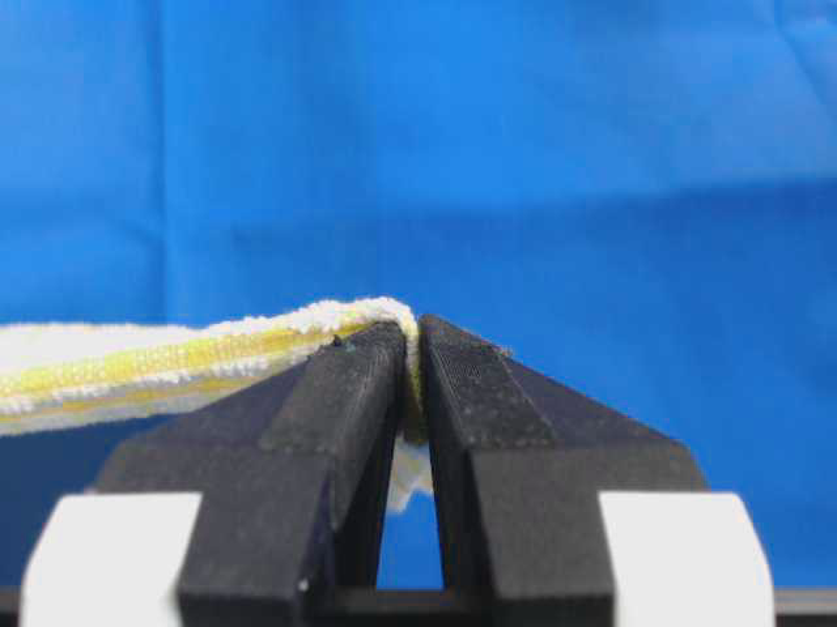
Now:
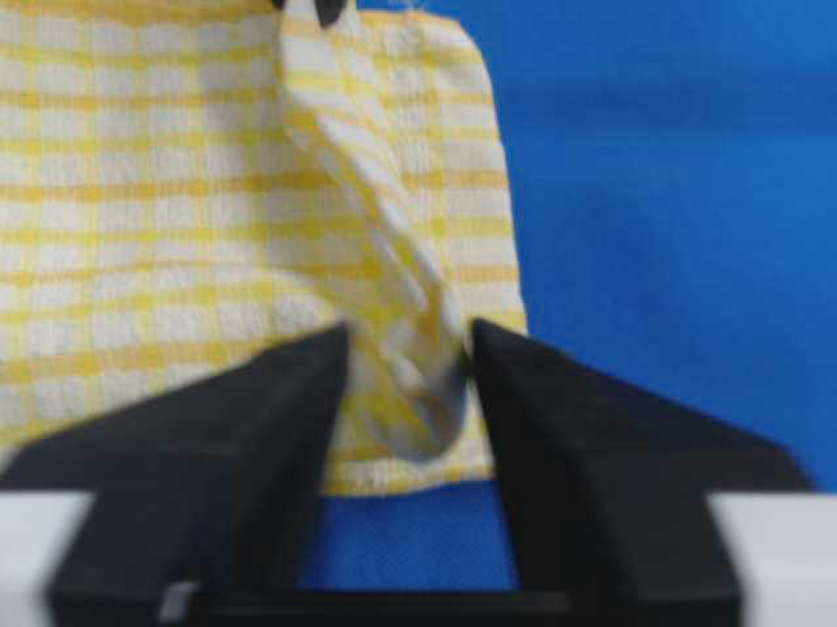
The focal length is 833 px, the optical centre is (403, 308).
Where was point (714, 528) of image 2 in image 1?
on the gripper
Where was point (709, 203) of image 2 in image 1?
out of view
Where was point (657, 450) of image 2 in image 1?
on the gripper
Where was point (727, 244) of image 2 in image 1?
out of view
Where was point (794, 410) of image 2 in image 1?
out of view
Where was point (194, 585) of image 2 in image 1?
on the gripper
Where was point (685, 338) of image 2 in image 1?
out of view
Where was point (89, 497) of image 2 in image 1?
on the gripper
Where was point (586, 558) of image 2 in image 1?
on the gripper
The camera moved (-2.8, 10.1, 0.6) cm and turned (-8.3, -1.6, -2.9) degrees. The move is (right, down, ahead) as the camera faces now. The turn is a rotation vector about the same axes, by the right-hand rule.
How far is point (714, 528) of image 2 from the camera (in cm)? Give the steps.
In image 1: it moves with the camera, so can't triangulate
Estimated depth ≈ 8.4 cm
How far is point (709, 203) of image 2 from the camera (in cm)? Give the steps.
In image 1: out of view, so can't triangulate
Estimated depth ≈ 24.3 cm
